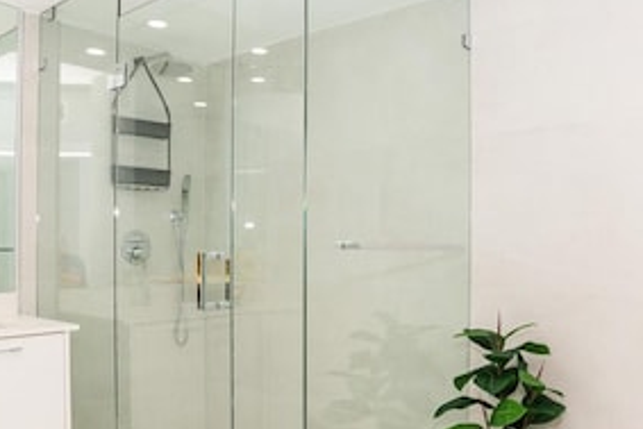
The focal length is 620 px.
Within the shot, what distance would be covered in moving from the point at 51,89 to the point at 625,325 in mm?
2647

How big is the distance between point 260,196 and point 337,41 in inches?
22.1

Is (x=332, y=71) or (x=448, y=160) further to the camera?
(x=448, y=160)

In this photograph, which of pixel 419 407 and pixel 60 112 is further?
pixel 60 112

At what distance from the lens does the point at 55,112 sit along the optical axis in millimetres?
2927

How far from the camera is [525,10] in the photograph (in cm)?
248

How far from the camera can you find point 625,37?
87.2 inches

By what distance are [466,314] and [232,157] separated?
1.22m

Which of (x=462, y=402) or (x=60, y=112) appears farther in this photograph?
(x=60, y=112)

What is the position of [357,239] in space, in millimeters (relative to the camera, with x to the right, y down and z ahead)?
(129, 91, 2089)

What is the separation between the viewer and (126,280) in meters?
2.78

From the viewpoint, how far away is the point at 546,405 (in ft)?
6.89

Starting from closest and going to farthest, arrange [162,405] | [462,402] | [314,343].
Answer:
[314,343], [462,402], [162,405]

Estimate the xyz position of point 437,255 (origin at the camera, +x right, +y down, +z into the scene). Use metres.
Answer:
(0.47, 0.17, 2.44)

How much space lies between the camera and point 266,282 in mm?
1926

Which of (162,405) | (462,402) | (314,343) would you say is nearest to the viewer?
(314,343)

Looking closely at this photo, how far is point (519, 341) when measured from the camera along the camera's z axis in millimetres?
2414

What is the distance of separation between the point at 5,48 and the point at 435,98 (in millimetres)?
1926

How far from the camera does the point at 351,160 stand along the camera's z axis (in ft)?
6.79

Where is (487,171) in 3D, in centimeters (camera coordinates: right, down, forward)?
(69, -17, 255)

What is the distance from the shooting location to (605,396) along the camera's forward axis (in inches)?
86.0

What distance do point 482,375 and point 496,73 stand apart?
4.01ft

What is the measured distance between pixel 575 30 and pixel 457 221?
2.77 ft
